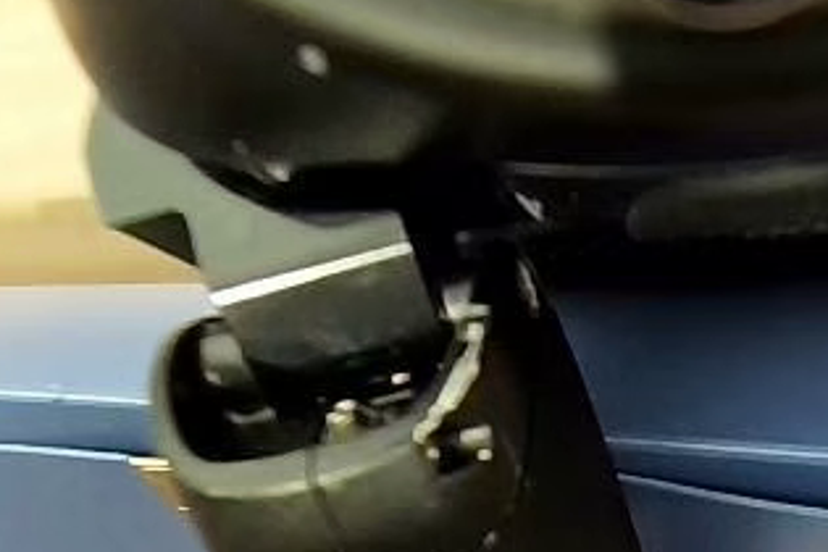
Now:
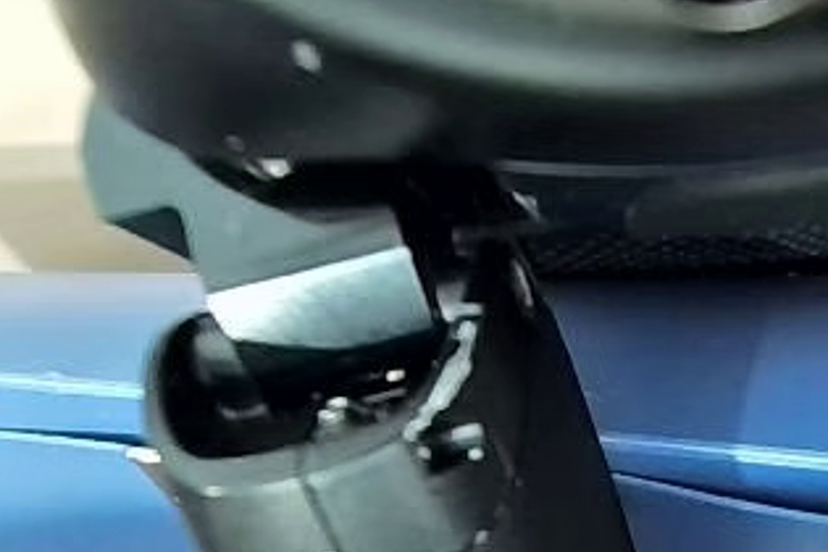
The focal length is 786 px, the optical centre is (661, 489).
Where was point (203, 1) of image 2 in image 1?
on the gripper
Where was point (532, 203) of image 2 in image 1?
on the gripper
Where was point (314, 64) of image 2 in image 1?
on the gripper
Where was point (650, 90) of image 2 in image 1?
on the gripper
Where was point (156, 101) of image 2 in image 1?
on the gripper
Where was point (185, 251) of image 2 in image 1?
on the gripper
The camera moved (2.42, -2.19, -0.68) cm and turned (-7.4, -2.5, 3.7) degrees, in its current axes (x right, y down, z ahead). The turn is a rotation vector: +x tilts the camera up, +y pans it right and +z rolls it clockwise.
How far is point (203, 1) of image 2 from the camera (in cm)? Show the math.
In image 1: it moves with the camera, so can't triangulate
Depth by eye ≈ 4.2 cm
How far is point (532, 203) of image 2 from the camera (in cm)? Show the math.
In image 1: it moves with the camera, so can't triangulate
Depth by eye ≈ 5.6 cm
